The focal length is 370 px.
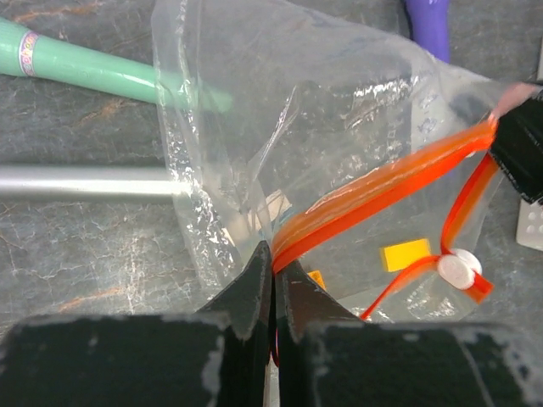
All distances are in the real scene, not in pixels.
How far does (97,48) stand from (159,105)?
8.2cm

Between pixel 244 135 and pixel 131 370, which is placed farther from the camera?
pixel 244 135

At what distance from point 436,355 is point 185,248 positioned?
1.077ft

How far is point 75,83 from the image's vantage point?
0.324m

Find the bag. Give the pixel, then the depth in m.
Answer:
(296, 69), 0.376 m

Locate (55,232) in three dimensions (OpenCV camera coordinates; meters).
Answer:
(-0.191, 0.026, 0.327)

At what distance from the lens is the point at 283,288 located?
9.7cm

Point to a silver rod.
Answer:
(67,180)

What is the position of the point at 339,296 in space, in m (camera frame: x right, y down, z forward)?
(0.068, 0.093, 0.365)

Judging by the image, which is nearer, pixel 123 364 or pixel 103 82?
pixel 123 364

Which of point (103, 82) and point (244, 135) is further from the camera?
point (244, 135)

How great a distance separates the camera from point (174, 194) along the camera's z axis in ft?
1.068

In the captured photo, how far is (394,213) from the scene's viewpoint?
1.265ft

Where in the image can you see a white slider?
[455, 270]

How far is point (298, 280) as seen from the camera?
0.102m

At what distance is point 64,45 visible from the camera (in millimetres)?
312

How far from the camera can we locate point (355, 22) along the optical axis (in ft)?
1.300

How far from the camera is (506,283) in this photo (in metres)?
0.399

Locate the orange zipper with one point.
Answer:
[389,182]

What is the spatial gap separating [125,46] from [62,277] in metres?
0.222

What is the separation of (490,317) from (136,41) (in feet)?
1.528
